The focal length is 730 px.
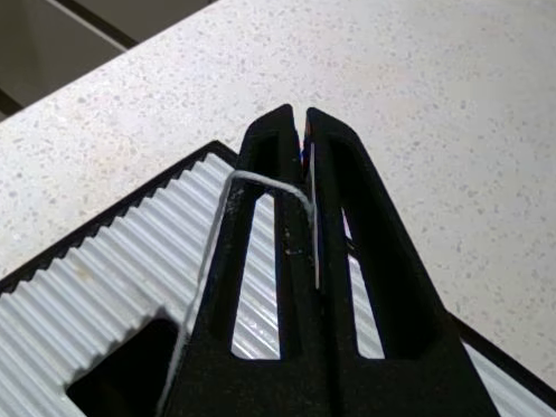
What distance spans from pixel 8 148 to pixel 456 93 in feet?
0.948

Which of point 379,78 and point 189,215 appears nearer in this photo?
point 189,215

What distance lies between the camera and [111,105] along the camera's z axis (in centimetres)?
43.0

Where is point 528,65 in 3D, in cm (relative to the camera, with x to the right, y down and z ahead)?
(17.9, -10.2, 52.8)

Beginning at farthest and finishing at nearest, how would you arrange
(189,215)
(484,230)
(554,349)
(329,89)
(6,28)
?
(6,28)
(329,89)
(484,230)
(554,349)
(189,215)

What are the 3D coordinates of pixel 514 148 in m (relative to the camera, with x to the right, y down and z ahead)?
(0.148, -0.038, 0.467)

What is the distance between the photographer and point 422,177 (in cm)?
43.5

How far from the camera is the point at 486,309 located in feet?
1.249

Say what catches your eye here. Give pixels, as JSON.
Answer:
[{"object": "thin white string", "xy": [289, 189]}]

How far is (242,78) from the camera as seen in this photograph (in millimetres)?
466

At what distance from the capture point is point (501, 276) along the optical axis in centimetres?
39.7

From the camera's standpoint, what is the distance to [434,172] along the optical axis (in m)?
0.440

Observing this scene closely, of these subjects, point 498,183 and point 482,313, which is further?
point 498,183

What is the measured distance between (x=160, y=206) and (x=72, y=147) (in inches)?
8.97

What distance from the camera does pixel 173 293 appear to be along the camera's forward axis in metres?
0.175

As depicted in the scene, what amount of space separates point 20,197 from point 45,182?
16mm

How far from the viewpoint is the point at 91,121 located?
419 mm

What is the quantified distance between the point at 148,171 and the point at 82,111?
61 millimetres
